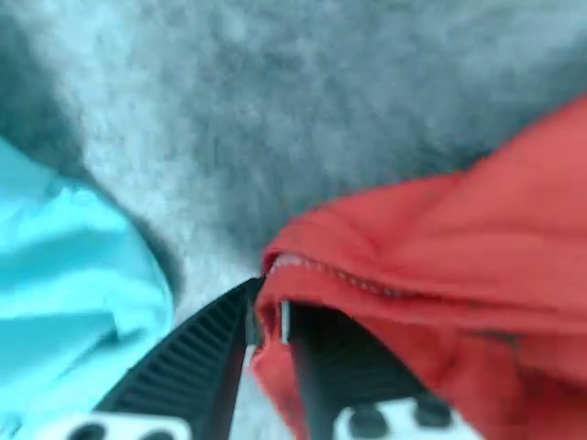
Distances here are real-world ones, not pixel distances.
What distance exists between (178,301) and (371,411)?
7.9 cm

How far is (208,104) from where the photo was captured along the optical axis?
4.37 inches

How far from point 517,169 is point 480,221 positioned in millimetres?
15

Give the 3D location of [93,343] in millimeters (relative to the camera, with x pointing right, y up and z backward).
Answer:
(-59, -36, -124)

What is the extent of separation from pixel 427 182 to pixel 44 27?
106 mm

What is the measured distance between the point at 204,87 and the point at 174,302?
0.069 m

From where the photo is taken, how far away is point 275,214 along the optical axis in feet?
0.407

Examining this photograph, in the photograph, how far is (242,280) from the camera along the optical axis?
0.133 metres

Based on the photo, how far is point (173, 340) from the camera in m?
0.100

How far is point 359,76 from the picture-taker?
108 mm

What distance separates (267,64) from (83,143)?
0.055m

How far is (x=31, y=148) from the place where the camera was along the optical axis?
0.116 meters

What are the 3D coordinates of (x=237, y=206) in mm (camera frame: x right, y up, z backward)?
(-16, 4, -123)

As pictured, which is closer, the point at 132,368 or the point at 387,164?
the point at 132,368

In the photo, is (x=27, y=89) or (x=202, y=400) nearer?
(x=202, y=400)

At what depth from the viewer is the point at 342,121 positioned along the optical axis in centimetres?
11.3

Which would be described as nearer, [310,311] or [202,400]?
[202,400]

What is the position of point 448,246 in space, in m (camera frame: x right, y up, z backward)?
(0.040, -0.006, -0.107)

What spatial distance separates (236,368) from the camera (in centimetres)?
10.7

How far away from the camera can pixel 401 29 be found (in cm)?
10.4

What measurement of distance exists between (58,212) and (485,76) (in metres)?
0.123
